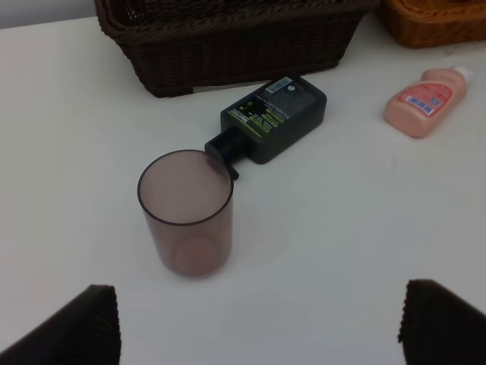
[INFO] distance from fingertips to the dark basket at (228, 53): 16.2 inches
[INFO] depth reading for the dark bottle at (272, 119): 18.0 inches
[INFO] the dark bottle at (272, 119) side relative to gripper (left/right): right
